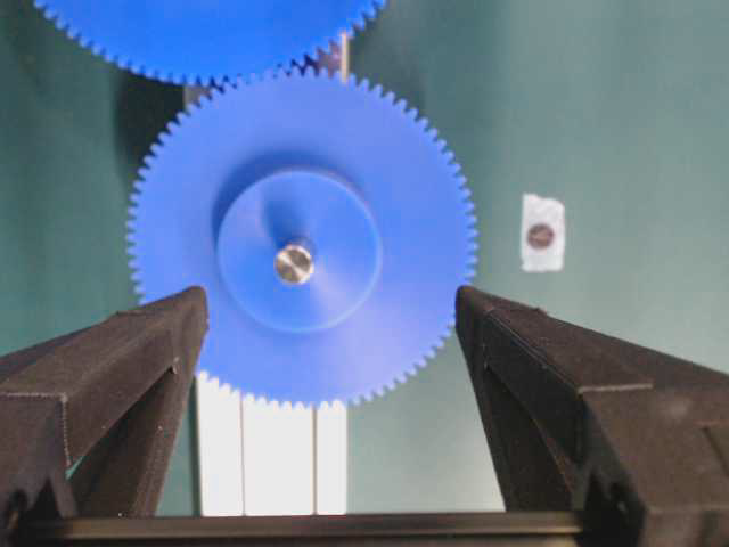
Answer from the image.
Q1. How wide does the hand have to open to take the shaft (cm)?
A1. About 1.3 cm.

